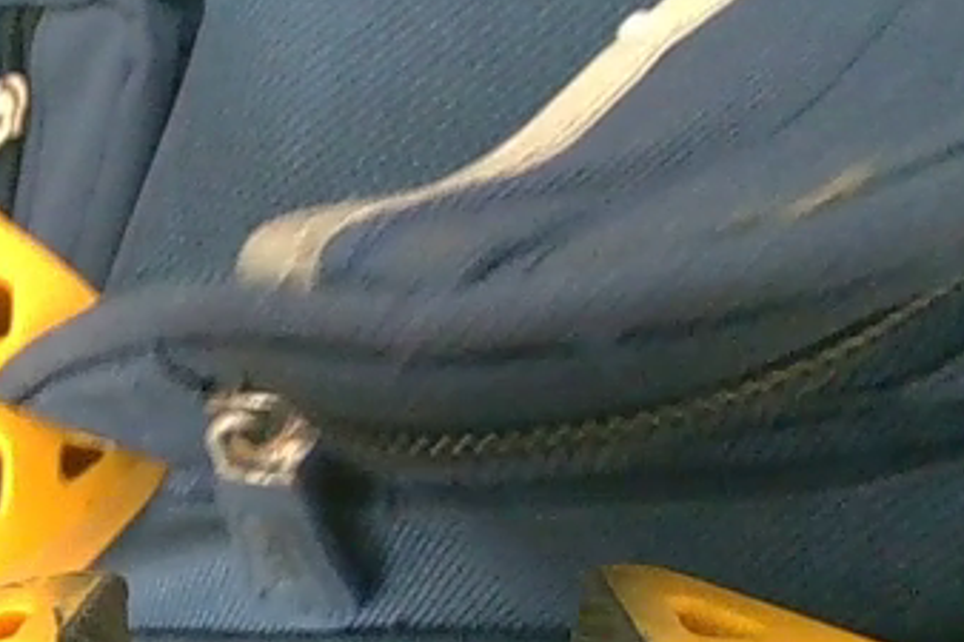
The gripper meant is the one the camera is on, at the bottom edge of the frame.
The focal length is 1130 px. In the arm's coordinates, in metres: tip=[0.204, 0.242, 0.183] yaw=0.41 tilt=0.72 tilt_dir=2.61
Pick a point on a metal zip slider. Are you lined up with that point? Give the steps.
Metal zip slider: pixel (260, 446)
Where the gripper would land if lowered vertically: (463, 566)
Offset right in the image: about -0.014 m
Offset up in the image: about 0.014 m
Image right, in the arm's axes = (cos(yaw), sin(yaw)) = (cos(0.41), sin(0.41)) = (0.917, 0.399)
Image up, in the arm's axes = (-sin(yaw), cos(yaw)) = (-0.399, 0.917)
Move = offset right * image right + offset up * image up = -0.014 * (0.917, 0.399) + 0.014 * (-0.399, 0.917) = (-0.018, 0.007) m
Target = tip + move = (0.204, 0.242) + (-0.018, 0.007) = (0.186, 0.249) m
Distance to move = sqrt((-0.018)^2 + 0.007^2) = 0.019 m
Lined up (within 0.02 m)? 0.019 < 0.02, so yes
